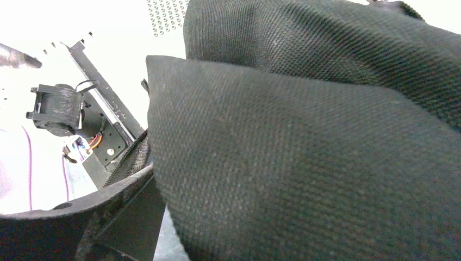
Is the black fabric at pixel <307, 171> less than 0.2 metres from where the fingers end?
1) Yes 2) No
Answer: 1)
